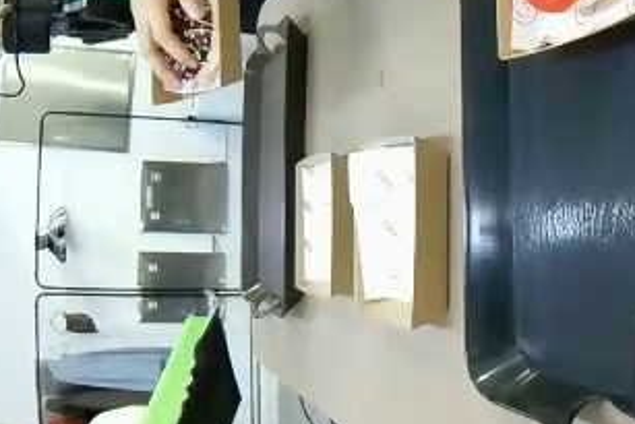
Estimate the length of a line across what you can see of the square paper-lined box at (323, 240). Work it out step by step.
Physical size ≈ 14.6 cm
Edge pixels: (323, 154), (323, 294)
Size in pixels = 294 − 154 = 140 px
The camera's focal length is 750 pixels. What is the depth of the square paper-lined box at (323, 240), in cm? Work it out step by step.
Distance from the camera = focal length × physical size ÷ size in pixels = 750 × 14.6 ÷ 140 = 78.2 cm
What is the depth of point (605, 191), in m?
0.379
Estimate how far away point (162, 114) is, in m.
4.105
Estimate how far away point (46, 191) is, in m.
3.810
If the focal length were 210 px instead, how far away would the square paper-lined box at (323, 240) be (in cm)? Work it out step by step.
Distance from the camera = focal length × physical size ÷ size in pixels = 210 × 14.6 ÷ 140 = 21.9 cm
